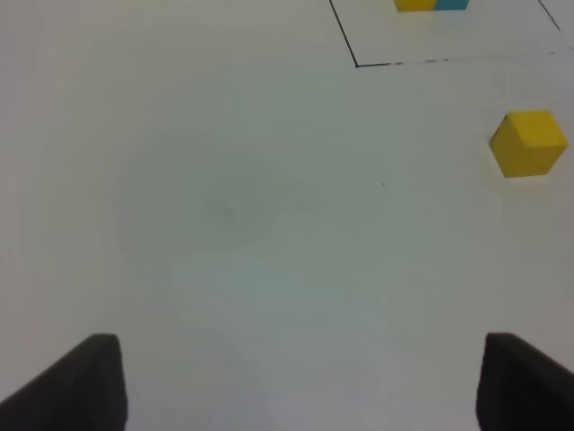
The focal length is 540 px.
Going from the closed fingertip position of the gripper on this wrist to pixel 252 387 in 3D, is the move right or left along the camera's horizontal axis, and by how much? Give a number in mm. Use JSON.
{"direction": "left", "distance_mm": 28}

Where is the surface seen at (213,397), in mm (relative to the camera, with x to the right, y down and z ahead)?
(-49, 111, 340)

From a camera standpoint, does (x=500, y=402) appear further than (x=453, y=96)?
No

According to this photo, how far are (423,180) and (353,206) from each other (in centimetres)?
6.8

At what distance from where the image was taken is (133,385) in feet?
1.113

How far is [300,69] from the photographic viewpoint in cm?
51.8

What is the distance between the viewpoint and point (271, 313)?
375 mm

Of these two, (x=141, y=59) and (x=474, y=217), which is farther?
(x=141, y=59)

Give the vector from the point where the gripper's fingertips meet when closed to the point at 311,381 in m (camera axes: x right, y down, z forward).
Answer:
(0.009, 0.074, 0.228)

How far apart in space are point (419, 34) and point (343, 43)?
0.082 meters

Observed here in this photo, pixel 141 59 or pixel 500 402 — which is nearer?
pixel 500 402

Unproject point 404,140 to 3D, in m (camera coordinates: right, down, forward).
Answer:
(0.098, -0.069, 0.479)

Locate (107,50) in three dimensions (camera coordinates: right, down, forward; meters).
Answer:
(-0.171, -0.155, 0.507)

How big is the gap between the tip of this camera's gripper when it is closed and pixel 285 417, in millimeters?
233

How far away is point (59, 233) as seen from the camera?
39.5cm

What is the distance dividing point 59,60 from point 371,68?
0.288 metres

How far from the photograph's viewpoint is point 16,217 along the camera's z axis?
1.309 feet

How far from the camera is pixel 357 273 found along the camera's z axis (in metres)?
0.399

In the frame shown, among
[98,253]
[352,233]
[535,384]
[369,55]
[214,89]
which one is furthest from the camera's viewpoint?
[369,55]

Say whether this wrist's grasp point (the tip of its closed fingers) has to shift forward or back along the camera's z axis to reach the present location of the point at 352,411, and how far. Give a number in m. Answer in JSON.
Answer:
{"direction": "forward", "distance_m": 0.219}

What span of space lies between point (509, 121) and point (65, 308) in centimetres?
36.8

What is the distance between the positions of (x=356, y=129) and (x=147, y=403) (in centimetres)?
28.1

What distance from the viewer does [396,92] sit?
0.513 metres

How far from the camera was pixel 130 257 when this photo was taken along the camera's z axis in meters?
0.390

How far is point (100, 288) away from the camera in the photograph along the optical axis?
37.4cm

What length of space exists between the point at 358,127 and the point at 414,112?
0.058 meters

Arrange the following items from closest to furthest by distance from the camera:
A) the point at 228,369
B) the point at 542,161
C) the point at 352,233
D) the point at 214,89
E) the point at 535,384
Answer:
the point at 535,384 < the point at 228,369 < the point at 352,233 < the point at 542,161 < the point at 214,89
